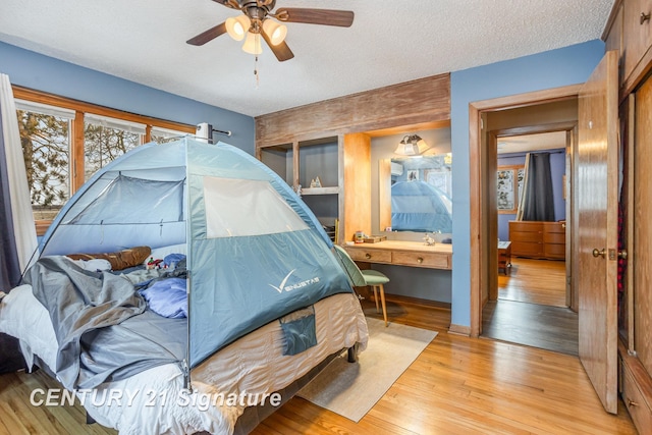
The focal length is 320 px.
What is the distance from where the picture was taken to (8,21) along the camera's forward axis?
2072 millimetres

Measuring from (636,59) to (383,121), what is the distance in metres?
1.91

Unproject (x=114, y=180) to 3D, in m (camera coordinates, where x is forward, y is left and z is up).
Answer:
(2.65, 1.73, 0.30)

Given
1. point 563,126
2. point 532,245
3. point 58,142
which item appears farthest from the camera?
point 532,245

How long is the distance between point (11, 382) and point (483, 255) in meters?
4.17

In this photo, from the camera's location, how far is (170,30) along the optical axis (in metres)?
2.15

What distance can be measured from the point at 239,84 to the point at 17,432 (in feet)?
9.50

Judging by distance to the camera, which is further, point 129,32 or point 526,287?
point 526,287

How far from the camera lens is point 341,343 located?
2088mm

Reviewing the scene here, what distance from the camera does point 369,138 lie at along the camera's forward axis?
394 centimetres

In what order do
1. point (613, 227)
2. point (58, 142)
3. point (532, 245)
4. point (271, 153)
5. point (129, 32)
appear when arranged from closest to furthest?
1. point (613, 227)
2. point (129, 32)
3. point (58, 142)
4. point (271, 153)
5. point (532, 245)

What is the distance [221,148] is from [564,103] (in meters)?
3.37

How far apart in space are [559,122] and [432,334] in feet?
8.23

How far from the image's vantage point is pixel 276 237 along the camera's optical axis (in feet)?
6.73

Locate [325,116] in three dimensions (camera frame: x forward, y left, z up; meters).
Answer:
(3.63, 0.01, 1.13)

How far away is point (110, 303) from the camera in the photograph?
1.72 m

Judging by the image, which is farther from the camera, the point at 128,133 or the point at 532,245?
the point at 532,245

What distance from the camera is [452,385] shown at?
6.80 feet

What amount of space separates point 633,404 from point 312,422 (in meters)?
1.64

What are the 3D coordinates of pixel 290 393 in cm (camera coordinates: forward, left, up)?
(176, 19, -96)

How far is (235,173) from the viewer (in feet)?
6.72

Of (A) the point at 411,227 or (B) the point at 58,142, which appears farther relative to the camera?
(A) the point at 411,227

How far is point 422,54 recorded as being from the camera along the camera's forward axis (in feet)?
8.25
